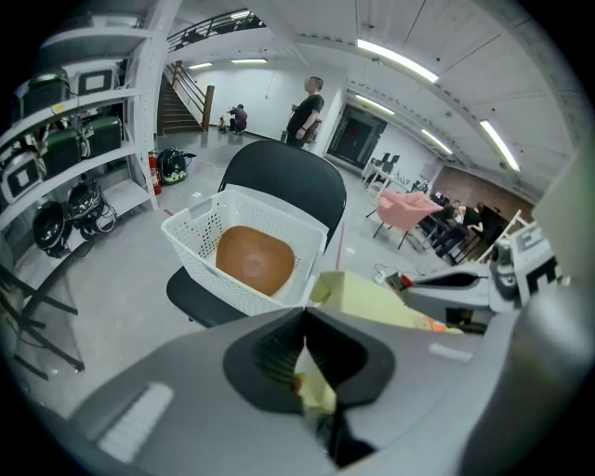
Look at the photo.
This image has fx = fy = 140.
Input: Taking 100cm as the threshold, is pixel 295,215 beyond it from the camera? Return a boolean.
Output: true
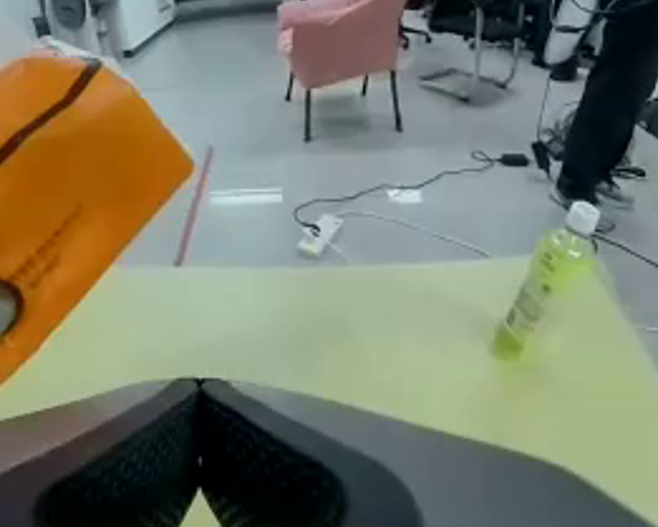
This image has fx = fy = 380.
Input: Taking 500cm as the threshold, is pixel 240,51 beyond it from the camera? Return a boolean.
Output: false
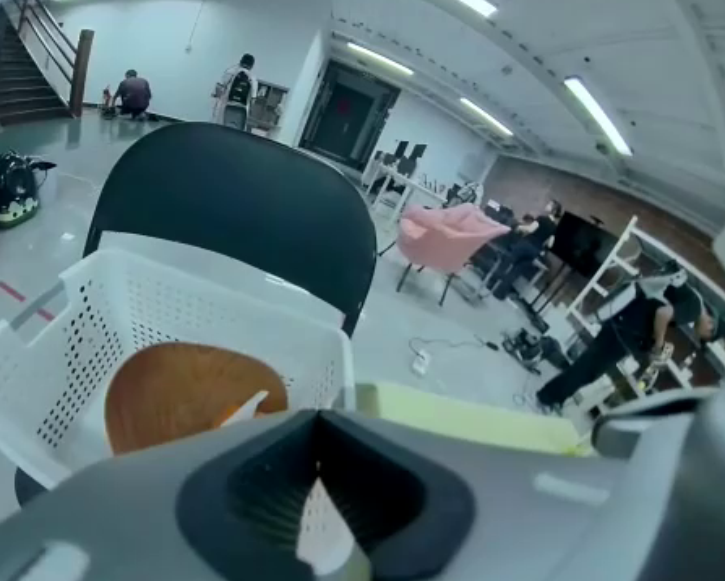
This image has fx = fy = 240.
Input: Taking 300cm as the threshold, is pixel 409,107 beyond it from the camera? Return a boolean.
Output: true
